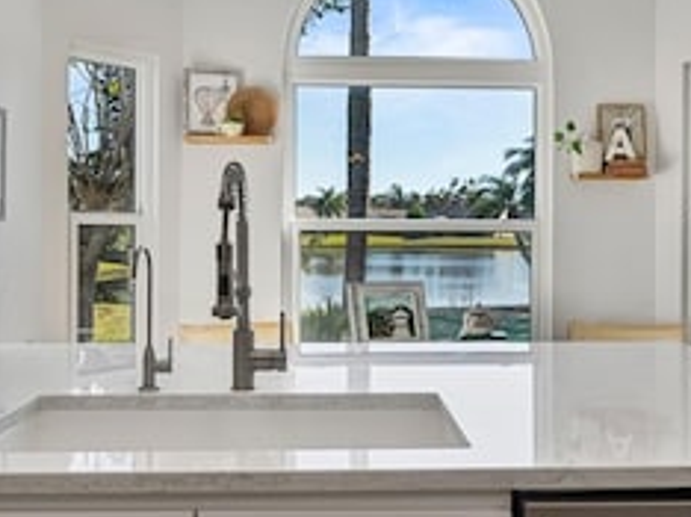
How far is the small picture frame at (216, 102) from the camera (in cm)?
428.1
